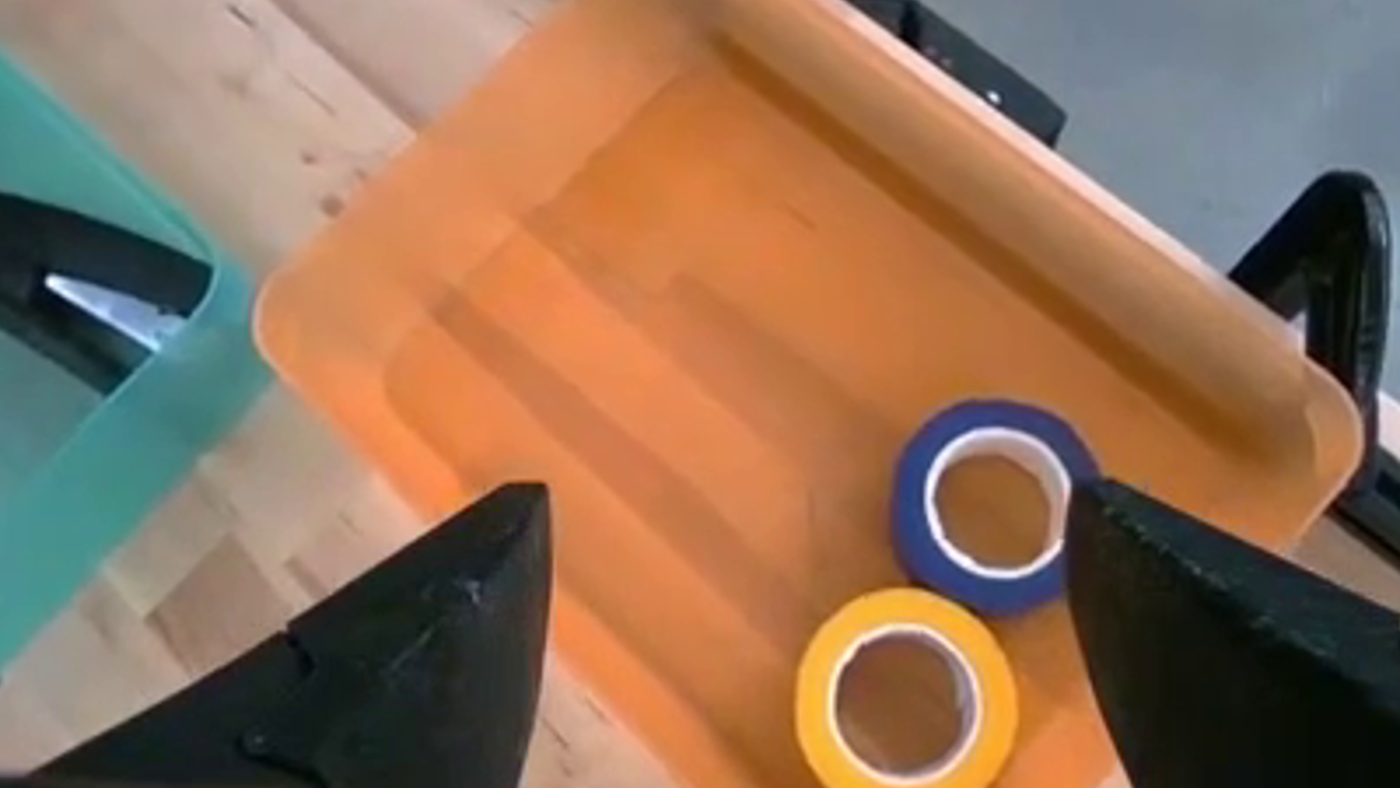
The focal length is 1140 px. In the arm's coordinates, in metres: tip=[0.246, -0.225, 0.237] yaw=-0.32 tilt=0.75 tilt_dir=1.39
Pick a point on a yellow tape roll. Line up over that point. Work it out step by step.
Yellow tape roll: pixel (894, 614)
Where the gripper would land: (857, 700)
Offset right in the picture ~ 0.011 m
Offset up in the picture ~ 0.021 m
Picture right, in the arm's axes = (cos(yaw), sin(yaw)) = (cos(-0.32), sin(-0.32)) = (0.949, -0.315)
Picture up, in the arm's axes = (-sin(yaw), cos(yaw)) = (0.315, 0.949)
Move = offset right * picture right + offset up * picture up = 0.011 * (0.949, -0.315) + 0.021 * (0.315, 0.949) = (0.017, 0.016) m
New position = tip + move = (0.246, -0.225) + (0.017, 0.016) = (0.263, -0.209) m
Length of the move = sqrt(0.017**2 + 0.016**2) = 0.023 m
Already lined up (within 0.02 m)? 0.023 >= 0.02, so no
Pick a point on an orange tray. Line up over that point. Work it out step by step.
Orange tray: pixel (708, 253)
Where the gripper would land: (857, 700)
Offset right in the picture ~ -0.044 m
Offset up in the picture ~ 0.145 m
Picture right, in the arm's axes = (cos(yaw), sin(yaw)) = (cos(-0.32), sin(-0.32)) = (0.949, -0.315)
Picture up, in the arm's axes = (-sin(yaw), cos(yaw)) = (0.315, 0.949)
Move = offset right * picture right + offset up * picture up = -0.044 * (0.949, -0.315) + 0.145 * (0.315, 0.949) = (0.004, 0.151) m
New position = tip + move = (0.246, -0.225) + (0.004, 0.151) = (0.250, -0.074) m
Length of the move = sqrt(0.004**2 + 0.151**2) = 0.151 m
Already lined up (within 0.02 m)? 0.151 >= 0.02, so no
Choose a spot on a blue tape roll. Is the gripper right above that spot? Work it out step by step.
Blue tape roll: pixel (988, 429)
Where the gripper would land: (857, 700)
Offset right in the picture ~ 0.042 m
Offset up in the picture ~ 0.074 m
Picture right, in the arm's axes = (cos(yaw), sin(yaw)) = (cos(-0.32), sin(-0.32)) = (0.949, -0.315)
Picture up, in the arm's axes = (-sin(yaw), cos(yaw)) = (0.315, 0.949)
Move = offset right * picture right + offset up * picture up = 0.042 * (0.949, -0.315) + 0.074 * (0.315, 0.949) = (0.063, 0.057) m
New position = tip + move = (0.246, -0.225) + (0.063, 0.057) = (0.309, -0.168) m
Length of the move = sqrt(0.063**2 + 0.057**2) = 0.085 m
Lined up (within 0.02 m)? 0.085 >= 0.02, so no
